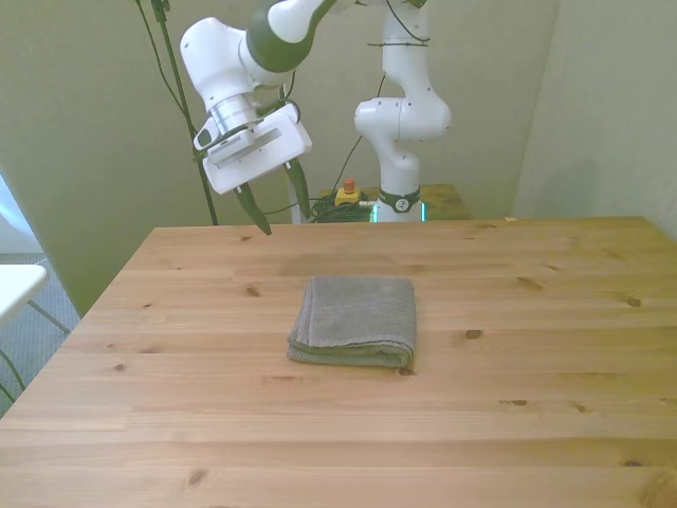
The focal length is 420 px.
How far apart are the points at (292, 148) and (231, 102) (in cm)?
11.9
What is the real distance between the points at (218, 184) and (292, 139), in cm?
16.9
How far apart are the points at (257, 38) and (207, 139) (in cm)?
18.0
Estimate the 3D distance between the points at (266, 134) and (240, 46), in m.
0.146
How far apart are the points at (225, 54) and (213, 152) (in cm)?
15.7
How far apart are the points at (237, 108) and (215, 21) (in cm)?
14.0
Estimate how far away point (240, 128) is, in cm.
67.7
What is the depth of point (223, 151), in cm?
71.2
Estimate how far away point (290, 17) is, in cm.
61.1
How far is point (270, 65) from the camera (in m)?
0.637
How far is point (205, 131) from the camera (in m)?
0.693
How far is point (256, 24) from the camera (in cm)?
60.5
